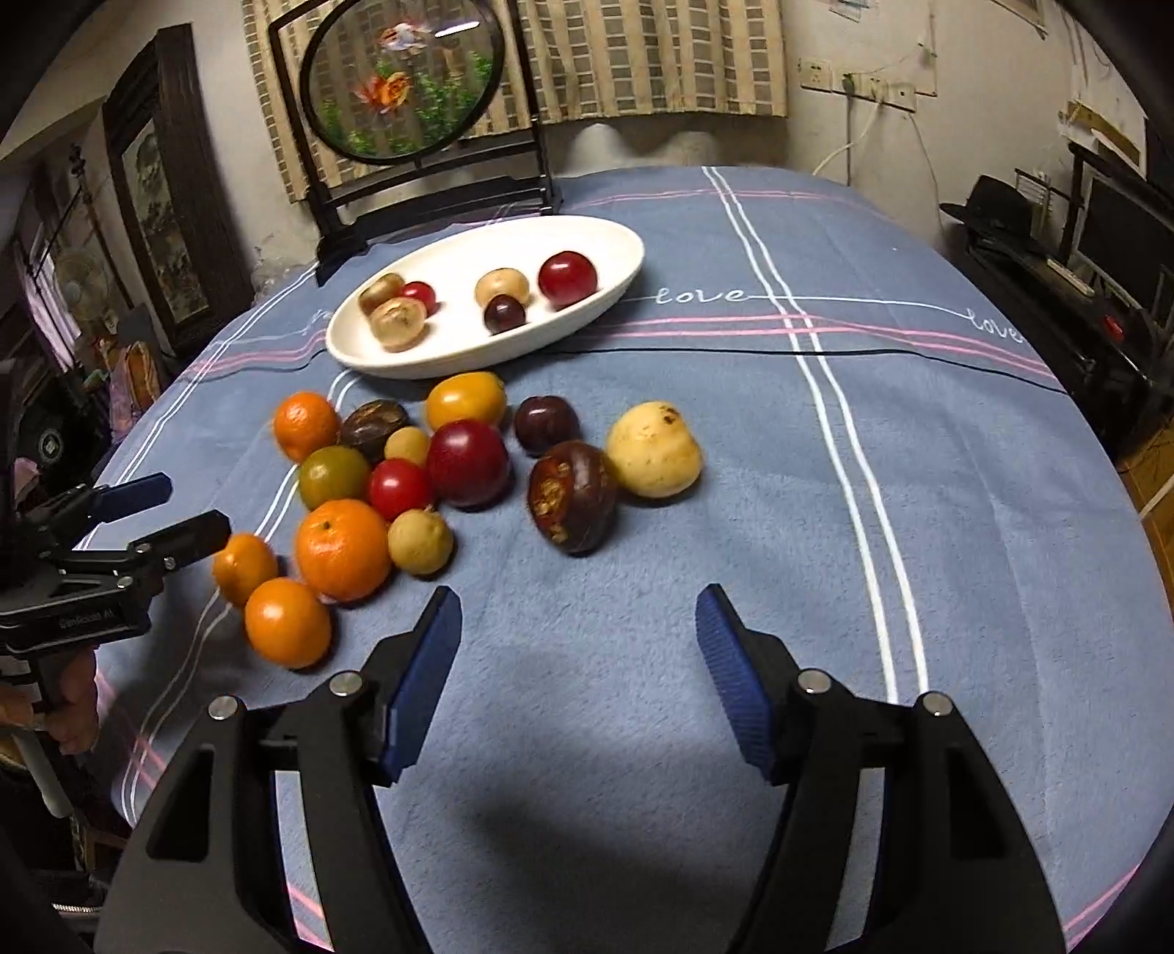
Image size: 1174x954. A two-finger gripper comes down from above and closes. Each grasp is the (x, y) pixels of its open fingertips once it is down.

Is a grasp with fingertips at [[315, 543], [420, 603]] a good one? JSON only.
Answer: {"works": true}

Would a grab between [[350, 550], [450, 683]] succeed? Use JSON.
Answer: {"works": false, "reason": "finger_hits_object"}

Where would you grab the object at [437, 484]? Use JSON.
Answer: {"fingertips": [[365, 496], [453, 566]]}

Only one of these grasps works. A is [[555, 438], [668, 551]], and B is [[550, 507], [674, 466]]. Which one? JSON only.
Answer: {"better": "A", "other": "too_narrow"}

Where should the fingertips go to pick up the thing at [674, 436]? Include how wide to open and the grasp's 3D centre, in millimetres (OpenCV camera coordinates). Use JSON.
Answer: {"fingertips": [[589, 431], [651, 558]], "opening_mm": 72, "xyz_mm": [14, 3, 181]}

